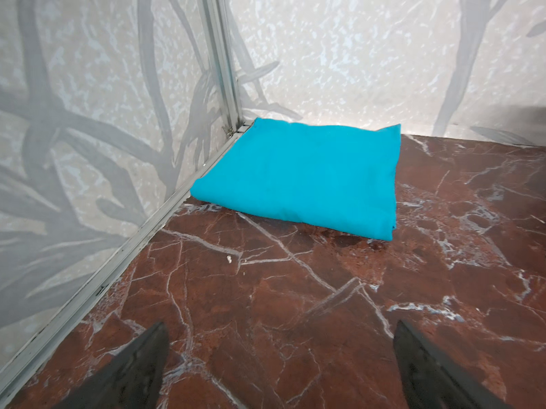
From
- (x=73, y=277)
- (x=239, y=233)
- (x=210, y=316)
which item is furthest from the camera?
(x=73, y=277)

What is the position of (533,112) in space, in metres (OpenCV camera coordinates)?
(0.388, -0.128, 0.327)

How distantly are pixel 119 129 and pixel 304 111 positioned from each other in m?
0.31

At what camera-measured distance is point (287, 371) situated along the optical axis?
16.2cm

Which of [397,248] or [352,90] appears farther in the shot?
[352,90]

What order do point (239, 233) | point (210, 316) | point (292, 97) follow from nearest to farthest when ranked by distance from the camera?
point (210, 316) < point (239, 233) < point (292, 97)

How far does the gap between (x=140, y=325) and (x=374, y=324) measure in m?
0.19

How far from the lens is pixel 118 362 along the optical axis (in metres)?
0.07

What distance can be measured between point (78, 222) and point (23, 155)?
0.264 ft

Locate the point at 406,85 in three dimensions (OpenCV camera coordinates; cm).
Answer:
(21.7, -18.1, 36.5)

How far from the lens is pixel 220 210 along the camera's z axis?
286 mm

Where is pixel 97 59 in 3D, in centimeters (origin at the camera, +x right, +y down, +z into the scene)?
(-19.6, -15.3, 26.3)

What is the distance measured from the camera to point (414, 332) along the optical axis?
0.08 meters

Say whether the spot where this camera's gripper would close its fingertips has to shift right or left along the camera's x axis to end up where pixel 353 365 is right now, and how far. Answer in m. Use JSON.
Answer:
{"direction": "right", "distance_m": 0.055}

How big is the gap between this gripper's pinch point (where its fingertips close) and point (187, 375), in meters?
0.12

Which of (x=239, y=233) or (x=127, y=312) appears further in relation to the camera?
(x=239, y=233)

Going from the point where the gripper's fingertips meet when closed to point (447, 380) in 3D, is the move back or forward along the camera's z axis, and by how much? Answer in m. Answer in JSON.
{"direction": "back", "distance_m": 0.032}

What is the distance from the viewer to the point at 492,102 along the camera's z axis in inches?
13.31

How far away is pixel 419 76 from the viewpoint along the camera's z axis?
35.1 centimetres

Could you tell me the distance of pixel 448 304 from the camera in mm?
182

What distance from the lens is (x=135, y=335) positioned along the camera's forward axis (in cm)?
19.1

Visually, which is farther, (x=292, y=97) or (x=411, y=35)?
(x=292, y=97)

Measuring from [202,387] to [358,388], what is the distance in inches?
4.20

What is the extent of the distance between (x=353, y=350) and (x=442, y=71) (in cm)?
39.0

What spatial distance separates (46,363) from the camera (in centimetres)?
18.2

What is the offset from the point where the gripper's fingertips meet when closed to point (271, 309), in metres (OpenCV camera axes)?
(-0.003, 0.033, 0.100)

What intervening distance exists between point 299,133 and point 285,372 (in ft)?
0.94
